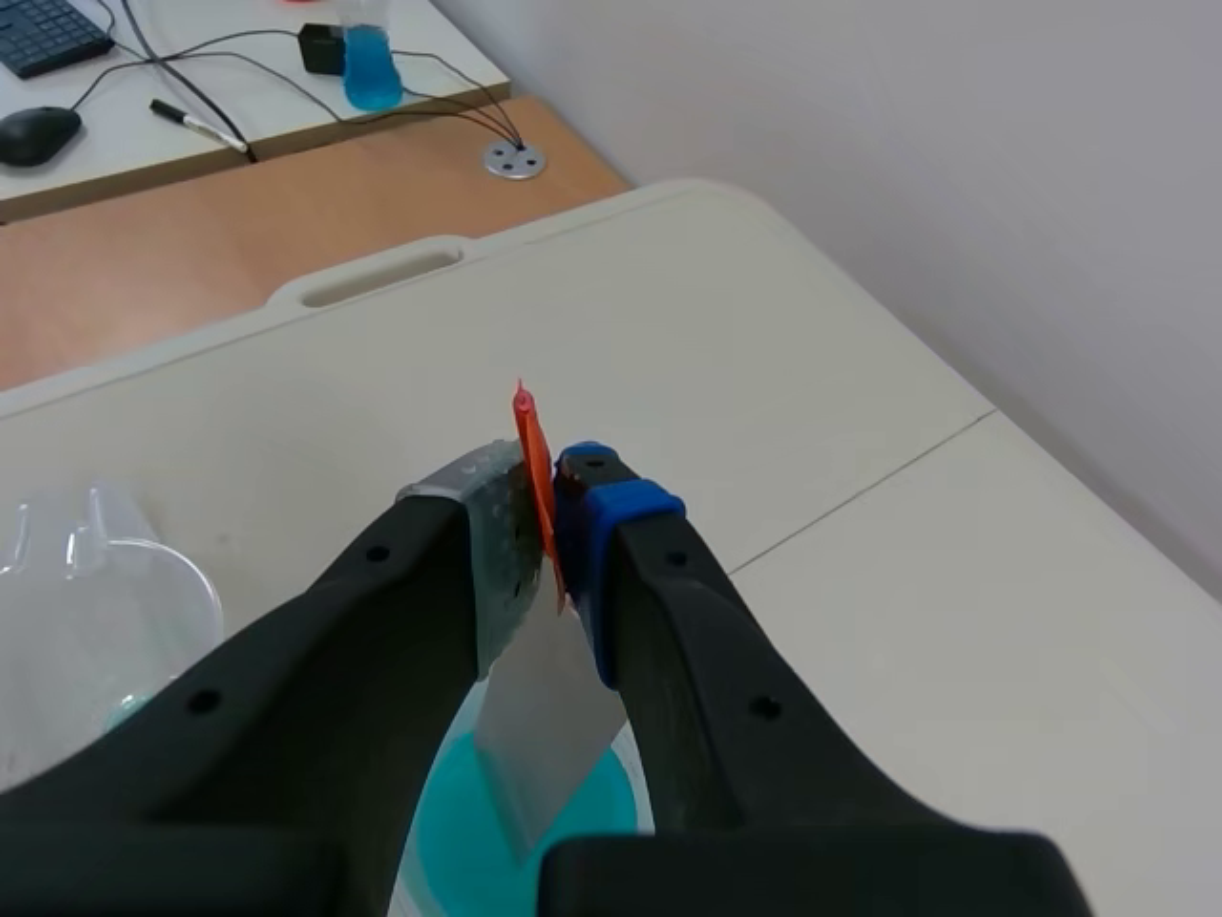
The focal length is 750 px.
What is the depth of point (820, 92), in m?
0.614
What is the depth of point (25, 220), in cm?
73.5
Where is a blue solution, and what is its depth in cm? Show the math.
Position in the image: (371, 77)
Opposite edges: (346, 67), (394, 67)
Size in pixels = 394 - 346 = 48 px
Real size ≈ 5.4 cm
Depth = focal length · real size / size in pixels = 750 · 5.4 / 48 = 84.4 cm
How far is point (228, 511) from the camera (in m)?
0.347
